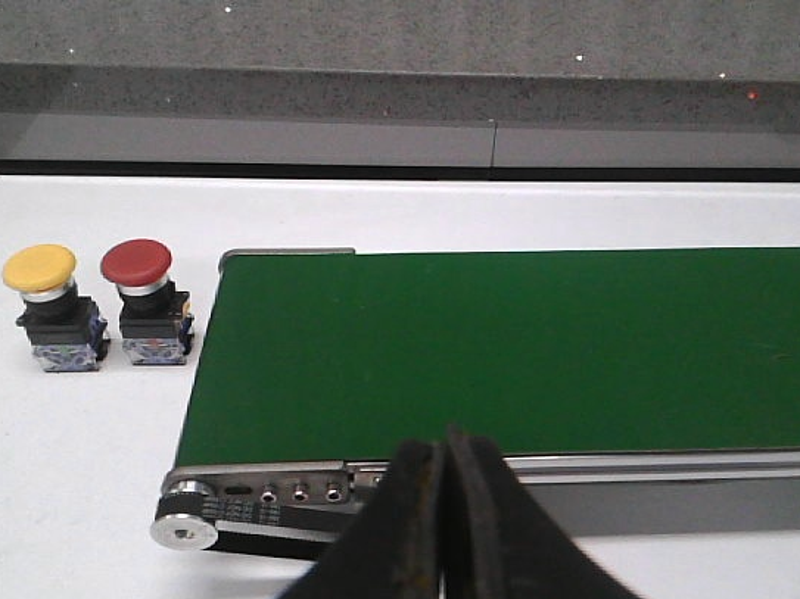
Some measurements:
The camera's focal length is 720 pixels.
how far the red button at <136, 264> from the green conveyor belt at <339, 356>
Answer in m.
0.137 metres
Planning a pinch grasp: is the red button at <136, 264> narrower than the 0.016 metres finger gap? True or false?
false
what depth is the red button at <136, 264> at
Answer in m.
0.414 metres
